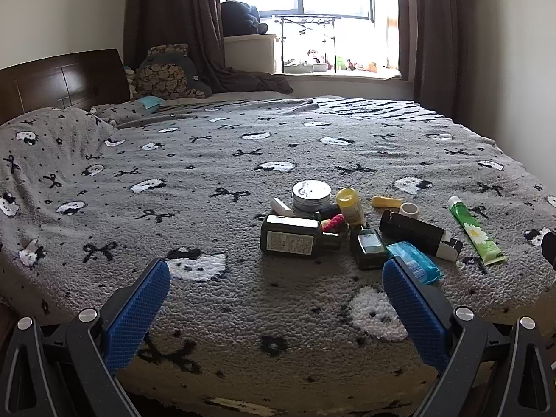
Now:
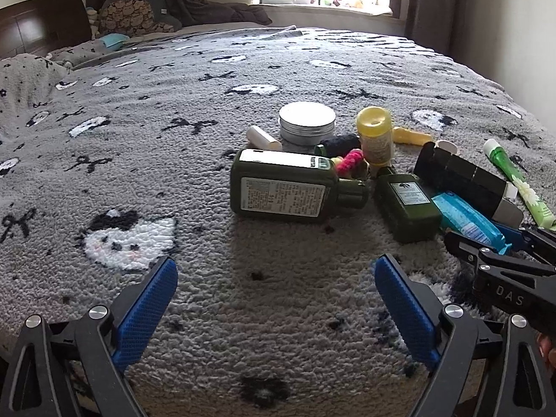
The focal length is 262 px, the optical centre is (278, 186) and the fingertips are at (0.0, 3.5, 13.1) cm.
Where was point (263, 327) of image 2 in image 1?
[275, 309]
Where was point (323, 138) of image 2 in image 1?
[321, 206]
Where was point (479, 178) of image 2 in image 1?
[426, 231]
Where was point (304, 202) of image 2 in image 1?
[302, 245]
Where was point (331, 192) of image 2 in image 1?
[317, 240]
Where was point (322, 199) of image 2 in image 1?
[313, 244]
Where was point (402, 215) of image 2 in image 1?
[361, 255]
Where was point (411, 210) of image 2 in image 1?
[367, 251]
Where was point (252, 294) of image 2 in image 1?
[270, 293]
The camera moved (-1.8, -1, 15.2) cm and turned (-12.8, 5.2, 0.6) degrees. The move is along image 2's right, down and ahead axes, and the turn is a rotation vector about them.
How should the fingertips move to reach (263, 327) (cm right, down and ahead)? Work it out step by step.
Match in image 1: (275, 309)
Lens distortion: noticeable, but triangulation still works here
Without the rotation = (275, 309) rotated by (12.8, -5.2, -0.6) degrees = (253, 244)
Parallax in y = 244 - 327 = -83 px
Pixels from centre = 244 - 186 = 58 px
Depth = (focal length * move down - pixels from centre * move ahead) / parallax = (262 * (-1) - 58 * 15.2) / (-83) = (-262 - 881.6) / (-83) = -1143.6 / (-83) = 13.8 cm
Right of the camera ≈ -0.9 cm
Down from the camera ≈ 8.4 cm
From the fingertips = (right, down, depth) - fingertips = (-0.9, 8.4, 13.8) - (0.0, 3.5, 13.1) = (-0.9, 4.9, 0.7) cm
Would the fingertips close on that exact spot? no
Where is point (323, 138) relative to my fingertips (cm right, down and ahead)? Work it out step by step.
Match in image 1: (321, 206)
Lens distortion: small
Without the rotation = (321, 206) rotated by (12.8, -5.2, -0.6) degrees = (297, 147)
Parallax in x = 297 - 323 = -26 px
Pixels from centre = 297 - 278 = 19 px
Depth = (focal length * move right - pixels from centre * move ahead) / parallax = (262 * (-1.8) - 19 * 15.2) / (-26) = (-471.6 - 288.8) / (-26) = -760.4 / (-26) = 29.2 cm
Right of the camera ≈ 5.2 cm
Down from the camera ≈ -5.5 cm
From the fingertips = (right, down, depth) - fingertips = (5.2, -5.5, 29.2) - (0.0, 3.5, 13.1) = (5.2, -9.0, 16.1) cm
Would the fingertips close on that exact spot? no
